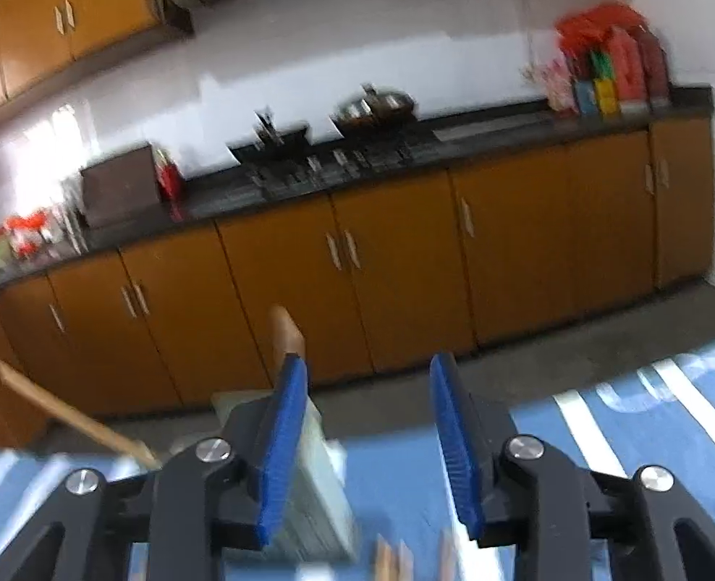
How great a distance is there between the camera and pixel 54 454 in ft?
4.753

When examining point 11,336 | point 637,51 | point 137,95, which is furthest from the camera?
point 137,95

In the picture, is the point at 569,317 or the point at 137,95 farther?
the point at 137,95

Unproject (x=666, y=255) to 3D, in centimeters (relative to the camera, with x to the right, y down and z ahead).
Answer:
(120.9, -11.7, 143.4)

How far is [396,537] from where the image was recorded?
330 millimetres

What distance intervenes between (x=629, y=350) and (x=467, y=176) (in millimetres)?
843

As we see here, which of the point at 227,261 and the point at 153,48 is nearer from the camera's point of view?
the point at 227,261

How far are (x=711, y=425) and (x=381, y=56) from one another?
1.756 metres

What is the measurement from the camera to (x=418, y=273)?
142.6cm

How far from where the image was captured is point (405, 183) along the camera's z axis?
1314 millimetres

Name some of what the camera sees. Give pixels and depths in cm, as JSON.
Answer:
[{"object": "holder", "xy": [323, 501], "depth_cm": 28.0}]

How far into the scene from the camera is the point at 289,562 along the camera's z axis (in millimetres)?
309

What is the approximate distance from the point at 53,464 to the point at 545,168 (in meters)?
1.466

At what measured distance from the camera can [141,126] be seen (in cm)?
171.8

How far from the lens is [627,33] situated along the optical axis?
4.226ft

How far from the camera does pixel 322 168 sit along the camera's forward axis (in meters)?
1.442

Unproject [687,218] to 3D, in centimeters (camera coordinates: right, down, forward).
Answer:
(129.1, -25.6, 137.9)

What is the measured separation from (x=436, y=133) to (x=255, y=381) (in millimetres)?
1213
